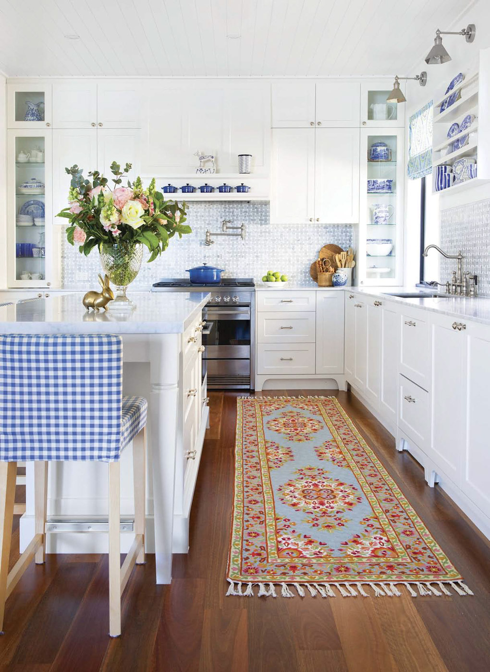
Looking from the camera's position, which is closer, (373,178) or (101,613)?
(101,613)

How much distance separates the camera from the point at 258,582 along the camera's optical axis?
199 cm

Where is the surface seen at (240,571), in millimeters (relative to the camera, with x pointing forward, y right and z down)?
(2059, -14, 811)

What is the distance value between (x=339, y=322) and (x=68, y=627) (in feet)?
12.5

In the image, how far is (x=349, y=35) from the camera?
4219 millimetres

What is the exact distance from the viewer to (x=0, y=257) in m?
5.16

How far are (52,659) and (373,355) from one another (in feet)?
9.68

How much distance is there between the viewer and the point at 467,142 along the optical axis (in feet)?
11.5

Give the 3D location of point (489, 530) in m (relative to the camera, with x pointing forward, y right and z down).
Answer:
(2.25, 0.92, 0.73)

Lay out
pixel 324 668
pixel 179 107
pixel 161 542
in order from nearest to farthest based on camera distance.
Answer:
pixel 324 668, pixel 161 542, pixel 179 107

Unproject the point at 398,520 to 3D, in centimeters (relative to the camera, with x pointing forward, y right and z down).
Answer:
(246, 63, 76)

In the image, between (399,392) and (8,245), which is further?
(8,245)

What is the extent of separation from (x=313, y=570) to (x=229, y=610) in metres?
0.37

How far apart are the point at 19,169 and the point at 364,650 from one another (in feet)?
16.0

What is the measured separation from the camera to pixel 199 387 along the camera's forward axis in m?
3.19

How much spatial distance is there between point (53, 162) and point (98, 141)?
17.0 inches

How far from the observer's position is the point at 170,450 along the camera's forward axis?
6.61 ft

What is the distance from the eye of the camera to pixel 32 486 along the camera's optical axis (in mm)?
2156

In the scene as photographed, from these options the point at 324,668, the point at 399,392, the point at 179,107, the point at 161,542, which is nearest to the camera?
the point at 324,668

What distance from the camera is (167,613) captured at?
181cm

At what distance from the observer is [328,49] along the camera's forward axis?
4480 mm

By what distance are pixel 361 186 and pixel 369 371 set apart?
1843 millimetres

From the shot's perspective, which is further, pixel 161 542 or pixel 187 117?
pixel 187 117
